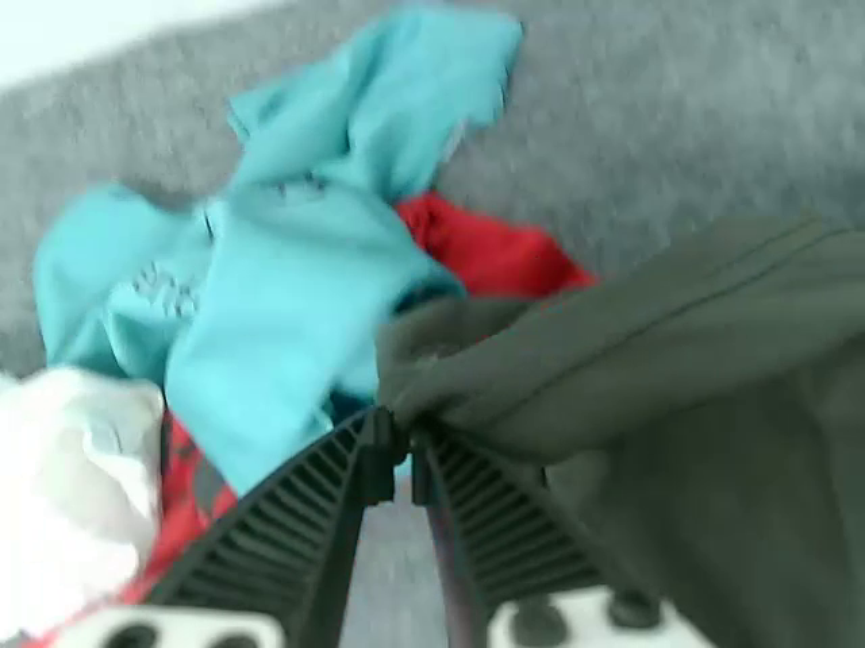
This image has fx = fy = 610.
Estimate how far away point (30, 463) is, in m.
0.227
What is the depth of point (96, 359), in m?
0.268
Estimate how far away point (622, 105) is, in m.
0.285
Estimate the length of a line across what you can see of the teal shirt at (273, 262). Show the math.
Real size: about 21.4 cm
Edges: (119, 376), (505, 91)
Size in pixels = sqrt((505 - 119)^2 + (376 - 91)^2) = 480 px
